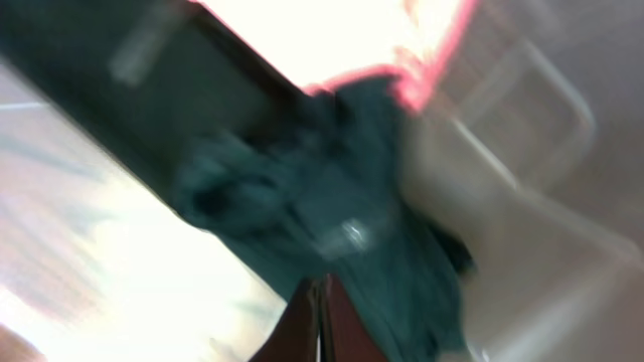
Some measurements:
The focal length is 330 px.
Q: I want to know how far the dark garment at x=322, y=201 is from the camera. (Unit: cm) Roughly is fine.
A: 19 cm
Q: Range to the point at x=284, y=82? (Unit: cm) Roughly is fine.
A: 18 cm
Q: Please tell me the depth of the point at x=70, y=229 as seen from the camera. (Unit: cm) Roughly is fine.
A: 25 cm
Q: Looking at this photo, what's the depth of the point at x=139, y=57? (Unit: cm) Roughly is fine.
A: 18 cm
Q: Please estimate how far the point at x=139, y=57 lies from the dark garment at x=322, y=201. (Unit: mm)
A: 128 mm
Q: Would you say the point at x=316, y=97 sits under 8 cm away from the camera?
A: no
